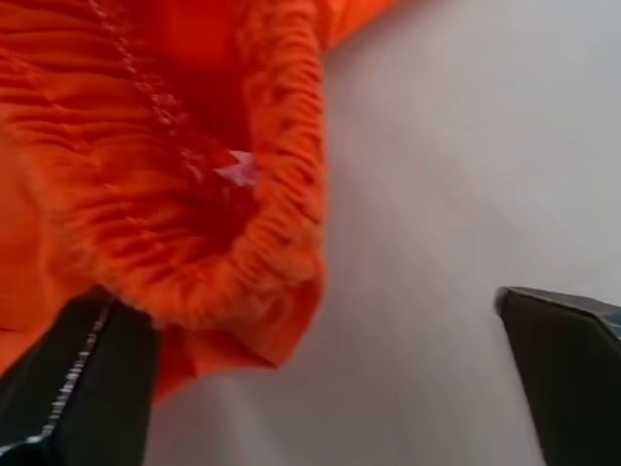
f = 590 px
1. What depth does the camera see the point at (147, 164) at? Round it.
about 3 inches
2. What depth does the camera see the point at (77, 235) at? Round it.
about 3 inches
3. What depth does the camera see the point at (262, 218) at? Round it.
about 3 inches
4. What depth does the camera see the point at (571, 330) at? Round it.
about 3 inches
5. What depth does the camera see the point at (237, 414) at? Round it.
about 5 inches
